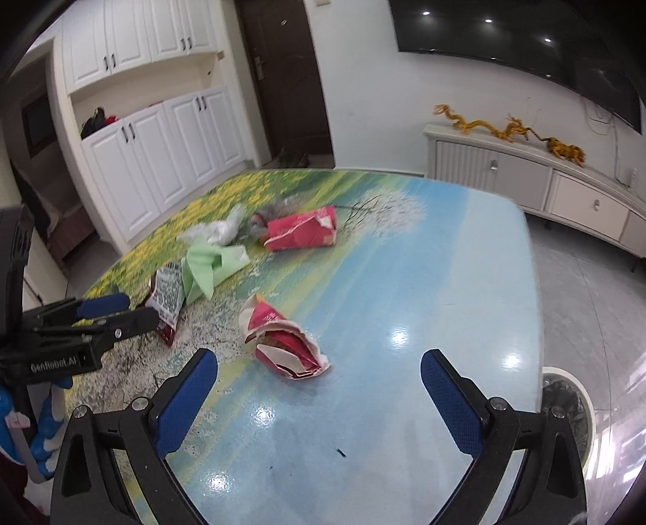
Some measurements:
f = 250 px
Is the torn red wrapper at (283, 343) nearer the camera than the surface at (390, 244), or is it the reverse?
The torn red wrapper at (283, 343) is closest.
How far does the surface at (489, 324) lie from the point of view of this shot? (Unit: cm)
15.1 centimeters or so.
How far is it from the surface at (304, 74) over to the torn red wrapper at (283, 343)? (Unit: cm)
About 229.0 centimeters apart.
Find which of the surface at (333, 103) and the surface at (405, 445) lies farther from the camera.
The surface at (333, 103) is the more distant one.
distance camera the surface at (304, 74)
(Unit: cm)
Around 156.6 centimeters.
Give the depth of the surface at (322, 314) relative to the camera. (Unit: cm)
Estimated at 18.8 centimeters.
